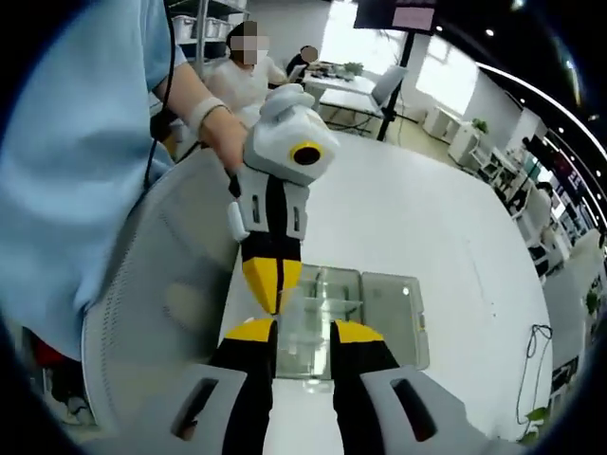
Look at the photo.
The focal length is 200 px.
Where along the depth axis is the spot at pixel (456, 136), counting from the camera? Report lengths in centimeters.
250.6 centimeters.
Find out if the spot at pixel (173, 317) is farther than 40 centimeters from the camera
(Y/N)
N.
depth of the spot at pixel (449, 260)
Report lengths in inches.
15.0 inches.
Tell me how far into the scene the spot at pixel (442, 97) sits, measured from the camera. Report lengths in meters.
2.894 meters.
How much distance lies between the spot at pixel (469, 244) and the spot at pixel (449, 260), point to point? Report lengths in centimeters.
14.2 centimeters.
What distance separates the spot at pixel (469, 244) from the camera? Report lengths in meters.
0.429 meters.
